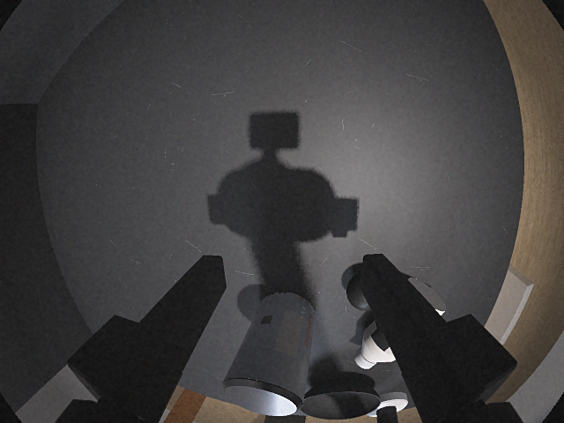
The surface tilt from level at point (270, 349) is 90°.
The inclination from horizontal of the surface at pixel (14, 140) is 90°.
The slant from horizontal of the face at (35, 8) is 90°.
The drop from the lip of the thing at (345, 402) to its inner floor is 3.8 centimeters.
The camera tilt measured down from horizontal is 72°.
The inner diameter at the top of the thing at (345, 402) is 13.1 centimeters.
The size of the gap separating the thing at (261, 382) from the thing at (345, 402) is 11.1 centimeters.
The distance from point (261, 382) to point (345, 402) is 31.0 centimeters.
